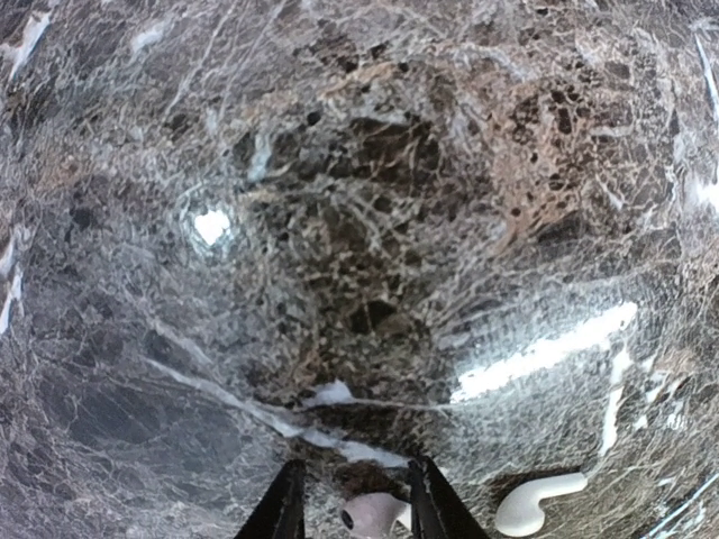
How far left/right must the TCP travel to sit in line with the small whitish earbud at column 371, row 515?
Right: 0.3 cm
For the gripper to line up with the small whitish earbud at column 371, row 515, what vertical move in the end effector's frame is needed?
Down: 1.3 cm
